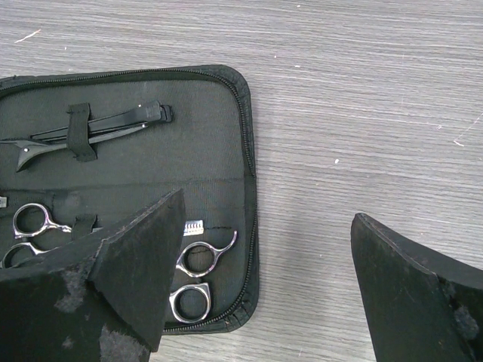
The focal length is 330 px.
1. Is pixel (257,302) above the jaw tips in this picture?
nope
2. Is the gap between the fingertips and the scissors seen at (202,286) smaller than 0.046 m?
nope
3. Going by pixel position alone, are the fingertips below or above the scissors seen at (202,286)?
above
